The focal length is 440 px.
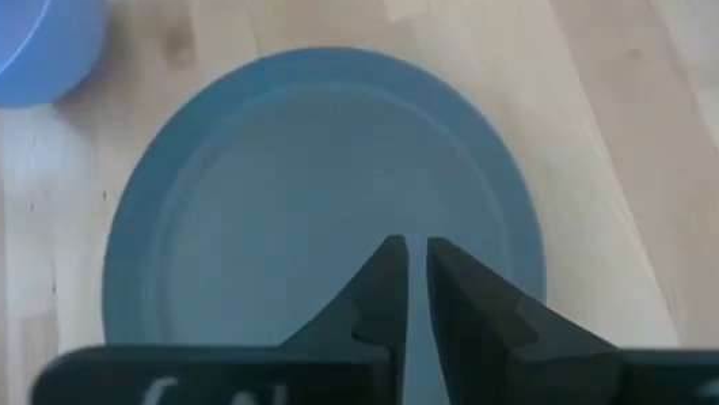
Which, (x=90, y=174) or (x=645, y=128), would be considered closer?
(x=645, y=128)

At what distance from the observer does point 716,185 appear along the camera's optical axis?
0.695 ft

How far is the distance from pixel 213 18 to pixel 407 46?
15.3 cm

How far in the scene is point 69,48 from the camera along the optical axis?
296 millimetres

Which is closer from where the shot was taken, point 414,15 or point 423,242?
point 423,242

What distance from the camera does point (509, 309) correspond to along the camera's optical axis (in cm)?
7.0

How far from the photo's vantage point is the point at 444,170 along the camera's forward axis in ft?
0.82

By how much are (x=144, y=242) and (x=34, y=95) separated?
0.419 ft

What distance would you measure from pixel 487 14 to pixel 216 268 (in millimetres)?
232

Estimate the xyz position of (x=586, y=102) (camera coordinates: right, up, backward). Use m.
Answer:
(0.126, 0.055, -0.238)

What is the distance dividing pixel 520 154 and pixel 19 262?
36.8cm

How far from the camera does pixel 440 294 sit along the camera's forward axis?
0.09 metres

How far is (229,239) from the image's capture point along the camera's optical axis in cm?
28.5

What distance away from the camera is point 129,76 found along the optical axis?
341 millimetres

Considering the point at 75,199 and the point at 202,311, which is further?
the point at 75,199

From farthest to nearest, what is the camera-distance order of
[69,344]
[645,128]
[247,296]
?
[69,344]
[247,296]
[645,128]

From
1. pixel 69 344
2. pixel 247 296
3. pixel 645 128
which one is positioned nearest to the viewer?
pixel 645 128

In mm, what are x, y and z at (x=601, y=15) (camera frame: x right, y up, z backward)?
(139, 107, -244)

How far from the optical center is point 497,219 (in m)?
0.23

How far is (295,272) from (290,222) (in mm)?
31

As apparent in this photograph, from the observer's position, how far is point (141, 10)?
350mm

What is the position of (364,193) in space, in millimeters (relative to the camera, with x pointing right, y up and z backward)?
(3, 5, -264)

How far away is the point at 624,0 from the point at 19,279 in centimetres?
45.1
